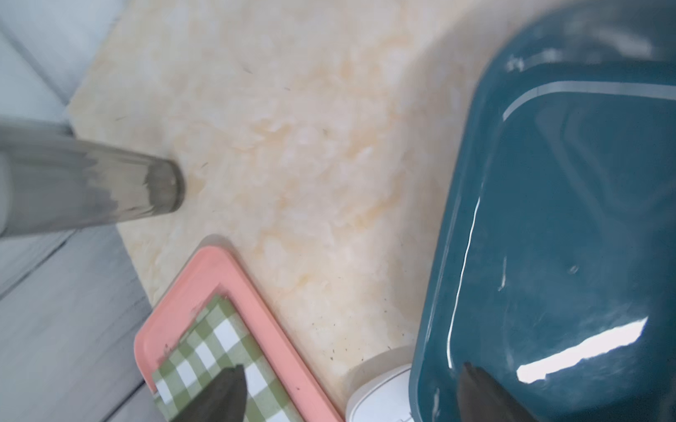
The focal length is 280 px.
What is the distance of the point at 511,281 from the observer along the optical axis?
0.605 feet

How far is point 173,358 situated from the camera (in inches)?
12.43

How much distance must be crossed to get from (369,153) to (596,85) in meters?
0.141

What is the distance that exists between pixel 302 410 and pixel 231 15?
1.184 ft

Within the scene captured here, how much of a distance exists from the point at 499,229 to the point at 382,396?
0.477ft

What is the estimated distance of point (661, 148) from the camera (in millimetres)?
149

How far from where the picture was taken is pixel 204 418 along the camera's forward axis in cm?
6.8

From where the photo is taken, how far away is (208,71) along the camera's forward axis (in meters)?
0.284

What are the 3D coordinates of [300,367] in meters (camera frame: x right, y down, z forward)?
(-0.036, 0.139, 0.262)

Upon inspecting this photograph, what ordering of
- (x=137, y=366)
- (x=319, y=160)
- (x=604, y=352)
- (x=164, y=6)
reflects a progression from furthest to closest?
(x=137, y=366), (x=164, y=6), (x=319, y=160), (x=604, y=352)

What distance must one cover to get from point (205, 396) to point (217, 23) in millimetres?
307

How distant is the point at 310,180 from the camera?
0.808 feet

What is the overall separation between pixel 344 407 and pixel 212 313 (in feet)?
0.504

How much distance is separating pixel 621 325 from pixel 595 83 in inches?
5.25

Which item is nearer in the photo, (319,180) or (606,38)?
(606,38)

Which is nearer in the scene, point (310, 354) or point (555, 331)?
point (555, 331)

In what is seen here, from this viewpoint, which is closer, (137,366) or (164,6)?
(164,6)

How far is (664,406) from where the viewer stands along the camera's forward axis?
0.491 ft

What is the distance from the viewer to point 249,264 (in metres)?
0.281

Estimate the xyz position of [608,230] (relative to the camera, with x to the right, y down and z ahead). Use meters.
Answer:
(0.160, 0.010, 0.162)

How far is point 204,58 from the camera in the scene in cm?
28.5

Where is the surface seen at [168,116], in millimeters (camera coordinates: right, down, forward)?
(-187, -97, 311)

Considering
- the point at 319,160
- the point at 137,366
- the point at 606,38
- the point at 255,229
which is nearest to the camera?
the point at 606,38
